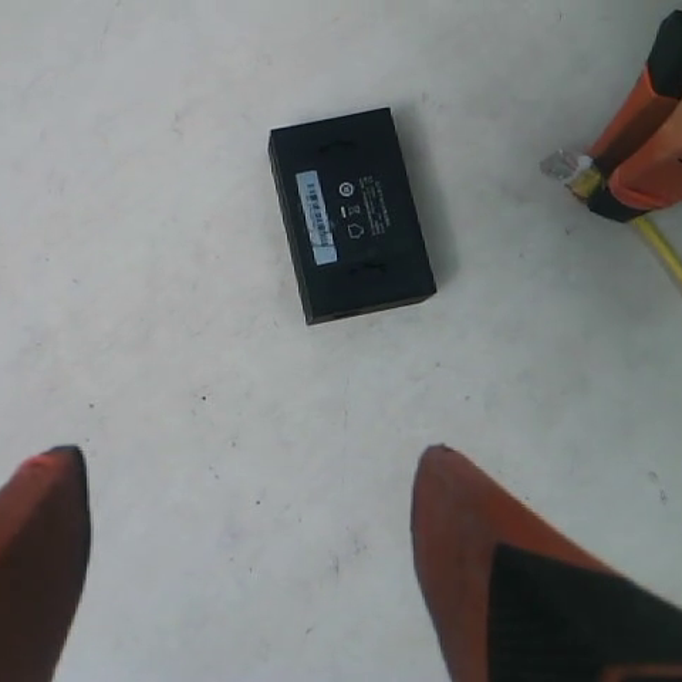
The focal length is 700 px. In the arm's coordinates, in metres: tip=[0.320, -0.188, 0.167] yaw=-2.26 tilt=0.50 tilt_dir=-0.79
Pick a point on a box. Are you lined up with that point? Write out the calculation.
Box: at (351, 213)
Spot straight below the gripper: (227, 441)
Error right in the picture ≈ 0.051 m
Error up in the picture ≈ 0.094 m
Picture right, in the arm's axes = (cos(yaw), sin(yaw)) = (cos(-2.26), sin(-2.26)) = (-0.636, -0.772)
Picture up, in the arm's axes = (-sin(yaw), cos(yaw)) = (0.772, -0.636)
Move = error right × picture right + error up × picture up = 0.051 × (-0.636, -0.772) + 0.094 × (0.772, -0.636) = (0.040, -0.099) m
Target = tip + move = (0.320, -0.188) + (0.040, -0.099) = (0.360, -0.287) m
Distance to move = √(0.040² + (-0.099)²) = 0.107 m
Lined up (within 0.02 m)? 0.107 ≥ 0.02, so no
